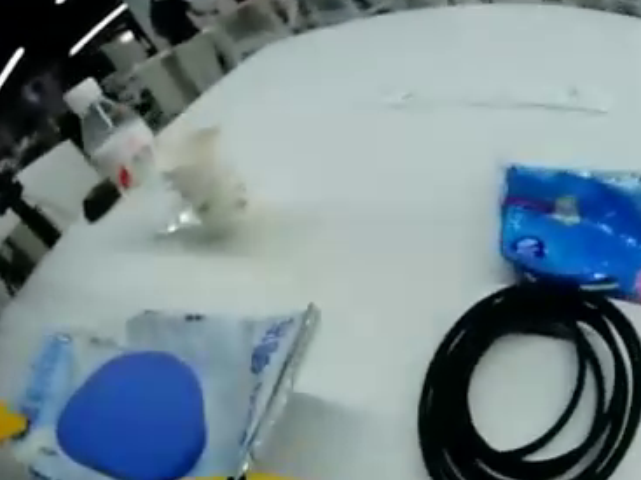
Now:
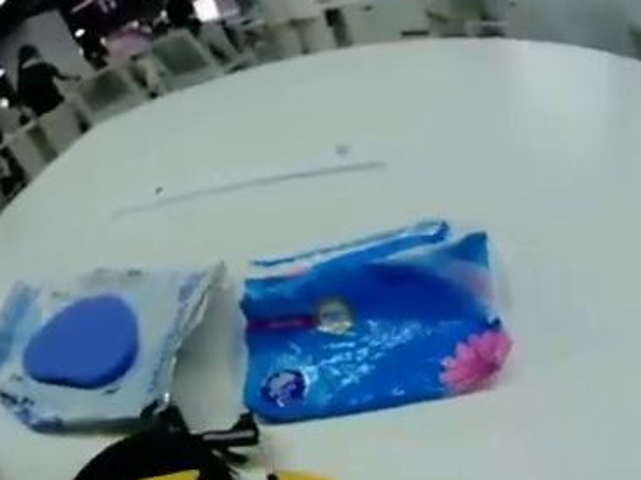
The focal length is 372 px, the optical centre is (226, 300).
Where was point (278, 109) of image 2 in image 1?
[489, 47]
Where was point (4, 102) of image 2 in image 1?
[128, 35]
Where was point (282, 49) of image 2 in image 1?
out of view
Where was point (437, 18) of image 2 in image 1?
out of view
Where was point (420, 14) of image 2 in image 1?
out of view
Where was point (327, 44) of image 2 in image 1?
out of view
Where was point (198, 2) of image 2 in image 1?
out of view
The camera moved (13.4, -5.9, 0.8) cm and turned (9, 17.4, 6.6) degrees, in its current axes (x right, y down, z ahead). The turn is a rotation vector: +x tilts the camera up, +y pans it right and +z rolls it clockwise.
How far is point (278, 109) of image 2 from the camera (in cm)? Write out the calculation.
Same point in image 1: (489, 47)
Lens distortion: too large to triangulate
Depth: about 46.3 cm
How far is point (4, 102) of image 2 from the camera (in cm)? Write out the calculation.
Same point in image 1: (128, 35)
Lens distortion: too large to triangulate
Depth: about 352.7 cm
